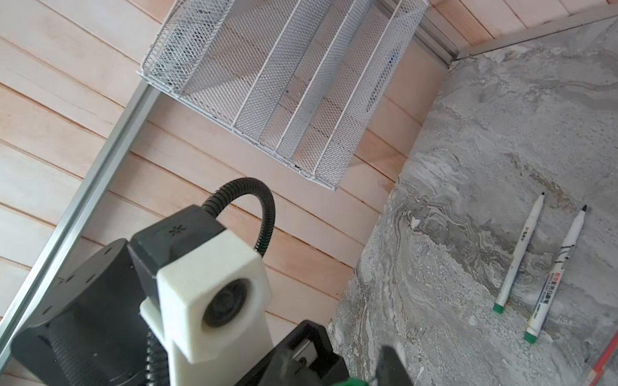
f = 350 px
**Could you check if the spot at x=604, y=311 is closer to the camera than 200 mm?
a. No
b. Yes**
a. No

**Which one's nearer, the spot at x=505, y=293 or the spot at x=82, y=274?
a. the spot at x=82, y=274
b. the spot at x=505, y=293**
a. the spot at x=82, y=274

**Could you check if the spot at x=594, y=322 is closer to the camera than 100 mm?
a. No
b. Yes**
a. No

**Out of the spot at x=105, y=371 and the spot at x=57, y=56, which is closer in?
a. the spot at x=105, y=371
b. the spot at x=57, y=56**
a. the spot at x=105, y=371

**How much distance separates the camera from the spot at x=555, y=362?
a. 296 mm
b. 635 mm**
a. 296 mm

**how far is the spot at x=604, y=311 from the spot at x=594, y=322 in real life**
13 mm

